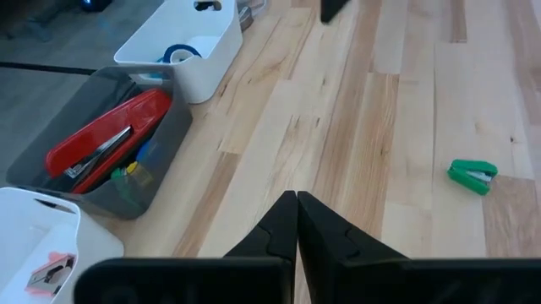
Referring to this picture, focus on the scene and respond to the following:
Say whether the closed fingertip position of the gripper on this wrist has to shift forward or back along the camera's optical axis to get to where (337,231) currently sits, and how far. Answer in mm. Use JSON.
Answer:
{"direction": "back", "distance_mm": 39}

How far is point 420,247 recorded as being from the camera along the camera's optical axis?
9.93 inches

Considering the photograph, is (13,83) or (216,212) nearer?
(216,212)

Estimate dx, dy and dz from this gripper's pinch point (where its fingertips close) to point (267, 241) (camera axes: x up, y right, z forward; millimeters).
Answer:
(-2, -11, -44)

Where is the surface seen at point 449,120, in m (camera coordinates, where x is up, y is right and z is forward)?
(0.042, 0.213, 0.327)

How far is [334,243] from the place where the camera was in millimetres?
65

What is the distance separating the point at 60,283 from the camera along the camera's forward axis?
0.890 ft

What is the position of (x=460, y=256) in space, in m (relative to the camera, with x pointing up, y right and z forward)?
(-0.091, 0.168, 0.242)

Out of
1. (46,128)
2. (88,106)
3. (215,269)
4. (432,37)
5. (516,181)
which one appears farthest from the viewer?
(432,37)

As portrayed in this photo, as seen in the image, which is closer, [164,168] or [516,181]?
[516,181]

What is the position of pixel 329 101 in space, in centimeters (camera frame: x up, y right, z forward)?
(7.4, 7.9, 38.0)

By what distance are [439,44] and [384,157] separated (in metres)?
0.229

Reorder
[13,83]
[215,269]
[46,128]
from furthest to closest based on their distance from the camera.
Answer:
[13,83], [46,128], [215,269]

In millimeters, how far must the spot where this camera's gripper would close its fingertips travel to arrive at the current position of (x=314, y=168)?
217

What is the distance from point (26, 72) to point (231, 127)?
3.053 m

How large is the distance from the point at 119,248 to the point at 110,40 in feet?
9.307

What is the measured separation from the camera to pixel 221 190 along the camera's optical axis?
0.329m

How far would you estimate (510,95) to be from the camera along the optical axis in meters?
0.331

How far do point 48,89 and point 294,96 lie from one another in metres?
2.623

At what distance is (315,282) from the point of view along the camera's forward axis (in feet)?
0.255

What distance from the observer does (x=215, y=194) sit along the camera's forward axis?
32.7 cm

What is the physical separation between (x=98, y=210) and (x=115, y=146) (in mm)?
99

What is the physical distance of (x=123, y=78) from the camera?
15.83 inches

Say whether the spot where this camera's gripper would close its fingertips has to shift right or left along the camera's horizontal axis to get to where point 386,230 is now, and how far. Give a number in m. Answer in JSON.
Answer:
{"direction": "right", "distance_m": 0.102}

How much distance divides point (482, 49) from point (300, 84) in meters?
0.261

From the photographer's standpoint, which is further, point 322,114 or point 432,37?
point 432,37

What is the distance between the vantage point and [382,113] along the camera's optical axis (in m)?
0.352
